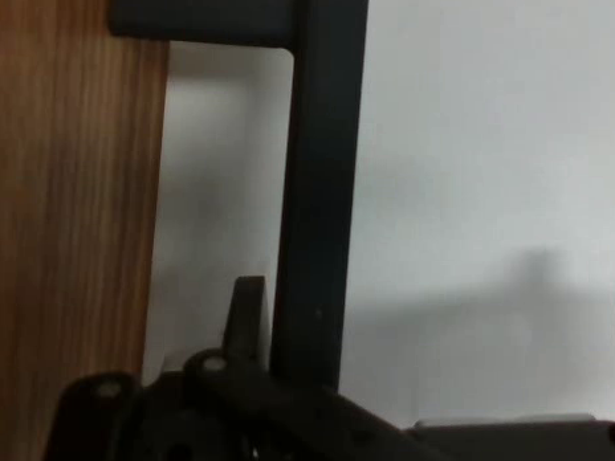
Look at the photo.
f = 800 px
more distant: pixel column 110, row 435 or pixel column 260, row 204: Pixel column 260, row 204
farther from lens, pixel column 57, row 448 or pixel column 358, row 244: Pixel column 358, row 244
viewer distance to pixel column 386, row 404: 0.232 m
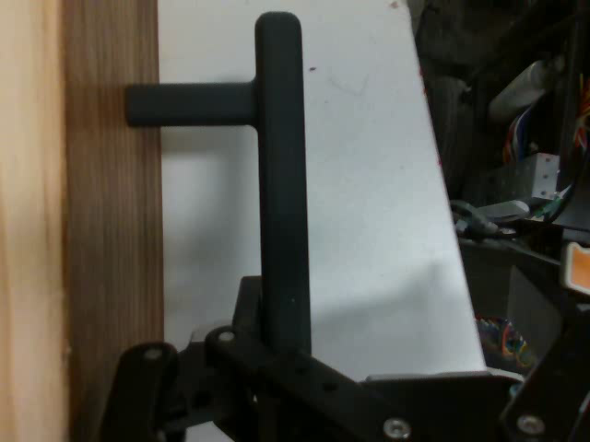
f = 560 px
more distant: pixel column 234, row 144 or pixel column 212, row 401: Pixel column 234, row 144
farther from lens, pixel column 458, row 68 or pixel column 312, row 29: Pixel column 458, row 68
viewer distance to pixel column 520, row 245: 0.636 m
